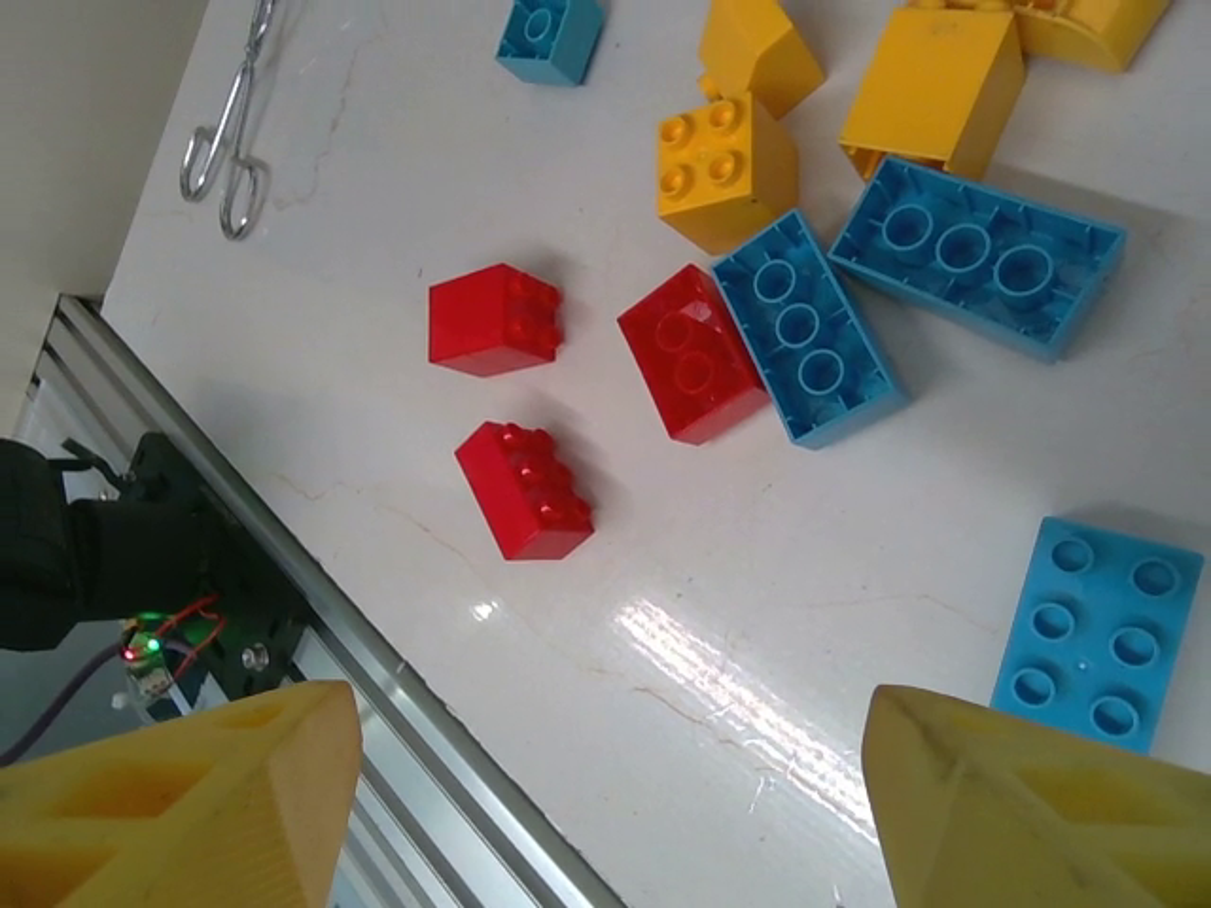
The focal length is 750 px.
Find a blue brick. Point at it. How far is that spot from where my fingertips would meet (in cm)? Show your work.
Where the fingertips would meet: pixel (612, 719), depth ~ 9.4 cm
Blue brick: pixel (990, 260), depth ~ 19.0 cm
Ahead = object depth - fingertip depth = 19.0 - 9.4 = 9.6 cm
Right of the fingertips ~ 9.8 cm
Down from the fingertips ~ -8.3 cm
Total distance = sqrt(ahead**2 + right**2 + down**2) = sqrt(9.6**2 + 9.8**2 + (-8.3)**2) = 16.0 cm
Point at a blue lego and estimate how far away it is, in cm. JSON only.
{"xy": [1107, 596], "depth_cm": 16.8}
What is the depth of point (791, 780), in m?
0.223
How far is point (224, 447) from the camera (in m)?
0.427
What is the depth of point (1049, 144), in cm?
20.2
